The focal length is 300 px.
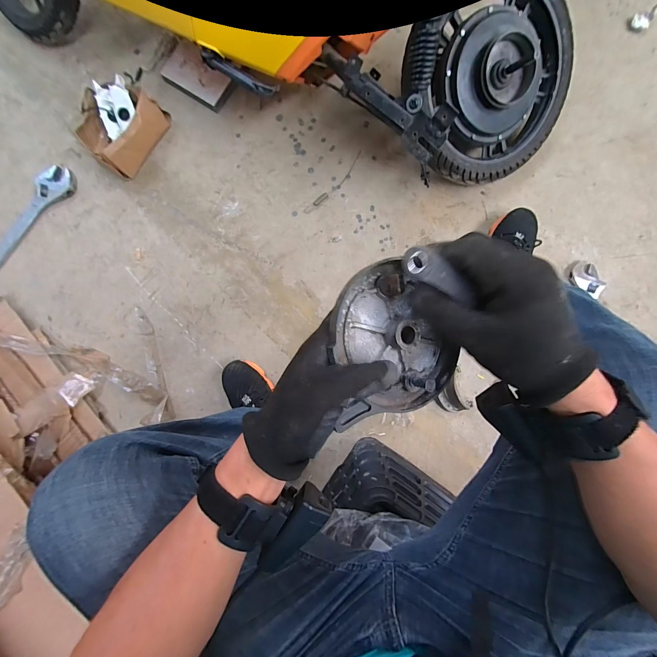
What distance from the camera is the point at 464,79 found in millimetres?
587

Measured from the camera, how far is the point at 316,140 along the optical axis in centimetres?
76.8

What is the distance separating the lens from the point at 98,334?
74.9 centimetres

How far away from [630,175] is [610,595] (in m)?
0.901

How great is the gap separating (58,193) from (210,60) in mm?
521

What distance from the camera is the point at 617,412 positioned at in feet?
0.636

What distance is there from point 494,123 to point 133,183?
34.85 inches

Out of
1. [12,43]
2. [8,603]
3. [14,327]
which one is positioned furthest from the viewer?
[12,43]

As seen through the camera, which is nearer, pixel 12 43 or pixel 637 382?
pixel 637 382

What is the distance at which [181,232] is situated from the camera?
2.506 ft

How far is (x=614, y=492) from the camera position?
0.210 m

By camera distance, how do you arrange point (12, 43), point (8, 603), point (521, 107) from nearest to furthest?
point (8, 603), point (521, 107), point (12, 43)

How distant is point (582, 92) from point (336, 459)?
109.8cm

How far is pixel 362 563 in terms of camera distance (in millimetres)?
371

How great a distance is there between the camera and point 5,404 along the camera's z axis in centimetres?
67.0

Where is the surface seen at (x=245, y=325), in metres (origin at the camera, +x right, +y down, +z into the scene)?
(-0.205, -0.008, 0.732)

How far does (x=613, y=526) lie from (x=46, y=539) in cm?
43.1

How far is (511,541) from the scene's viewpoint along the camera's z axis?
309 mm

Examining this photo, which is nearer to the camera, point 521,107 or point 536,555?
point 536,555

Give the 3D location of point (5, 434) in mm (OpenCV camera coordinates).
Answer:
(-680, 223, 623)

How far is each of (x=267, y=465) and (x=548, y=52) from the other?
95.1cm

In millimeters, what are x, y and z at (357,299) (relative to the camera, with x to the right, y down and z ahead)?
(24, -24, 242)

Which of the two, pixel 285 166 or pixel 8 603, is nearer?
pixel 8 603
